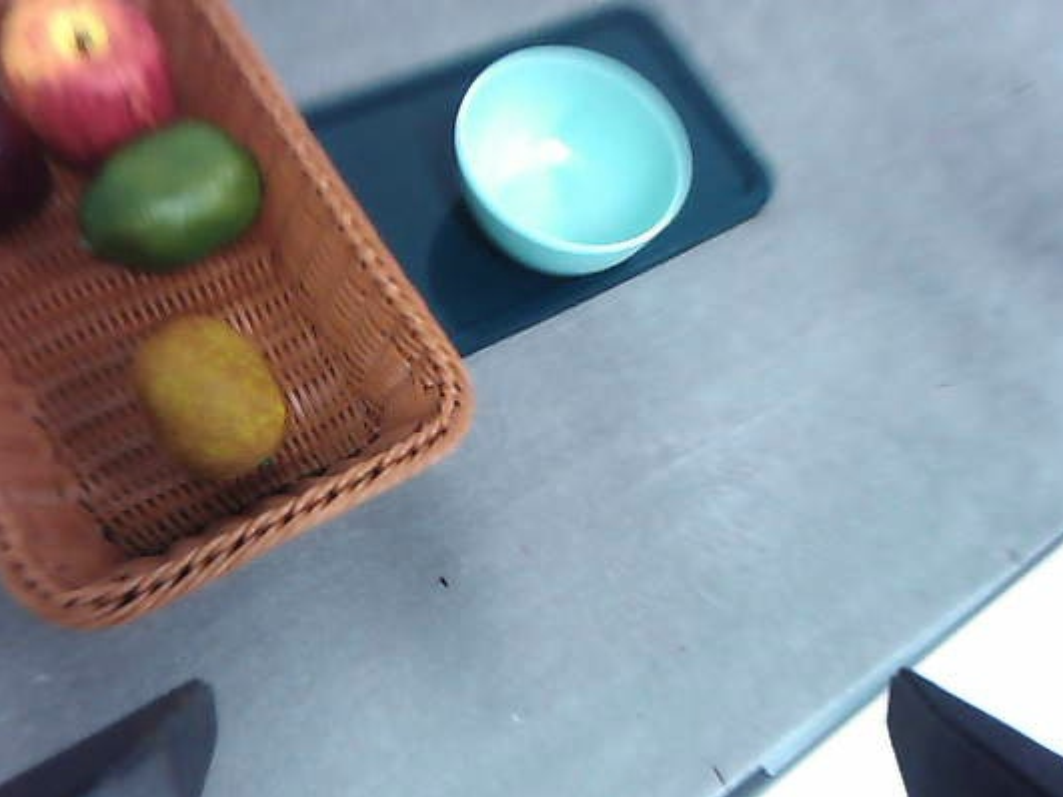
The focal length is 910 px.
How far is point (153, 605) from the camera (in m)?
0.347
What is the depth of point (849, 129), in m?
0.603
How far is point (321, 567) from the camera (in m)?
0.421
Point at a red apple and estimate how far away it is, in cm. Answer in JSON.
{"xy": [85, 71], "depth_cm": 39.3}
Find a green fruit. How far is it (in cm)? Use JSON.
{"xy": [173, 195], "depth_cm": 40.4}
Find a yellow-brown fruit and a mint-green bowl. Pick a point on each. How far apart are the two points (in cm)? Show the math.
Yellow-brown fruit: pixel (211, 395), depth ≈ 37.7 cm
Mint-green bowl: pixel (571, 157), depth ≈ 52.2 cm
Difference in the image plane ≈ 21.4 cm
Depth difference = 52.2 − 37.7 = 14.5 cm
Straight-line distance = √(difference in the image plane² + depth difference²) = √(21.4² + 14.5²) = 25.8 cm
